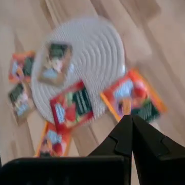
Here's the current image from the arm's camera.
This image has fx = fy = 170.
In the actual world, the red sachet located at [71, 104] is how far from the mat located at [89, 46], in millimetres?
approx 102 millimetres
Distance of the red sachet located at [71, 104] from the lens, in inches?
10.9 inches from the camera.
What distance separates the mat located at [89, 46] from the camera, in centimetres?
28.3 centimetres.
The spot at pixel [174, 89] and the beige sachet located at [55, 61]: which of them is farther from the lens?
The beige sachet located at [55, 61] lies farther out.
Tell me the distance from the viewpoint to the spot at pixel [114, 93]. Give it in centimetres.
24.2 centimetres, roughly.
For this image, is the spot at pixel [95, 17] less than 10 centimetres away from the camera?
No
